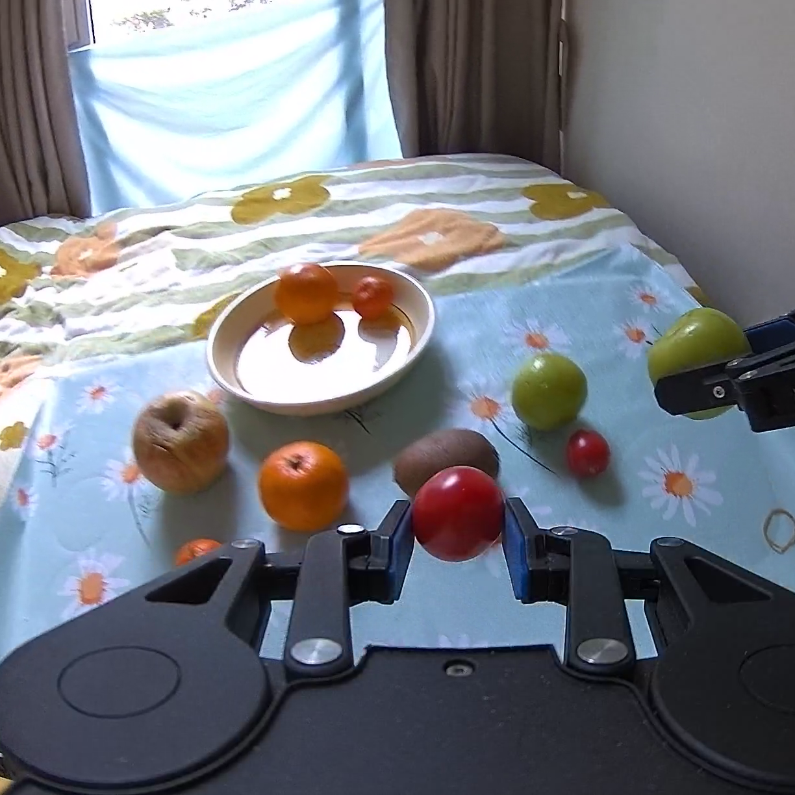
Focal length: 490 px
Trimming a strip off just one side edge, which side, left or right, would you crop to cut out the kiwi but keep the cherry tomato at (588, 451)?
Left
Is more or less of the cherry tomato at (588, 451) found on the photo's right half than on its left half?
More
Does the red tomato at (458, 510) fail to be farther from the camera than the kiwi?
Yes
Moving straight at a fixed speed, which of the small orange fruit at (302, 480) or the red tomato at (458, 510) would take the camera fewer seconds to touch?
The red tomato
